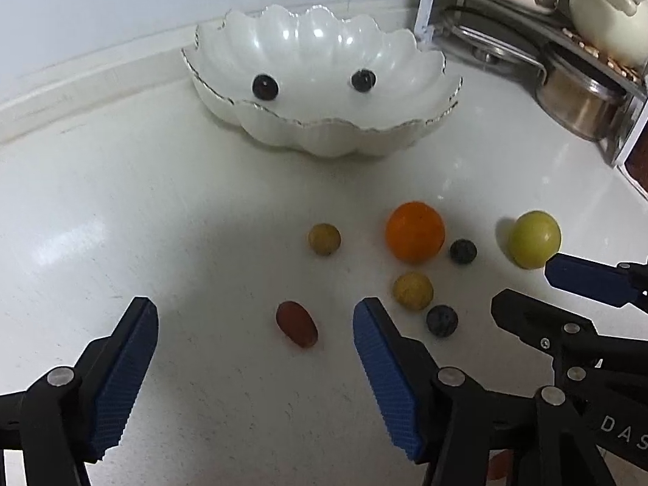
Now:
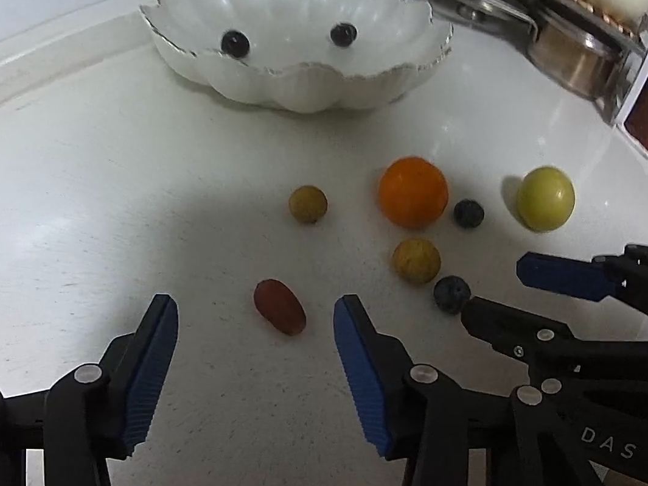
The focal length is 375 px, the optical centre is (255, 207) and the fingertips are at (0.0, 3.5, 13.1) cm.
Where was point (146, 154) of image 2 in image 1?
[183, 185]
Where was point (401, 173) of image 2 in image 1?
[405, 215]
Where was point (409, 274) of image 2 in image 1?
[406, 302]
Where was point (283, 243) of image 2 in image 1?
[301, 271]
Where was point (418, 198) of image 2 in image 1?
[418, 238]
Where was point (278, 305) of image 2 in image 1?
[296, 322]
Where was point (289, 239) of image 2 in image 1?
[307, 267]
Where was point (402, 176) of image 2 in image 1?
[406, 218]
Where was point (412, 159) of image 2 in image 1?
[415, 204]
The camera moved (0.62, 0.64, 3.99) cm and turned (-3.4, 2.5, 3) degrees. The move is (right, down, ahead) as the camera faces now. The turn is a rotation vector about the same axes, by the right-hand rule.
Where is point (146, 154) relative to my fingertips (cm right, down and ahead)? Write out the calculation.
In image 1: (183, 185)
Lens distortion: too large to triangulate
Depth by eye ≈ 27.0 cm
Right of the camera ≈ -8.2 cm
Down from the camera ≈ -3.9 cm
From the fingertips = (right, down, depth) - fingertips = (-8.2, -3.9, 27.0) - (0.0, 3.5, 13.1) = (-8.2, -7.4, 13.9) cm
Would closing now pinch that exact spot? no
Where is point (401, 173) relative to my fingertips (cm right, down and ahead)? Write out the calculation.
In image 1: (405, 215)
Lens distortion: too large to triangulate
Depth by eye ≈ 21.4 cm
Right of the camera ≈ 8.8 cm
Down from the camera ≈ -2.0 cm
From the fingertips = (right, down, depth) - fingertips = (8.8, -2.0, 21.4) - (0.0, 3.5, 13.1) = (8.8, -5.5, 8.3) cm
Would closing now pinch that exact spot? no
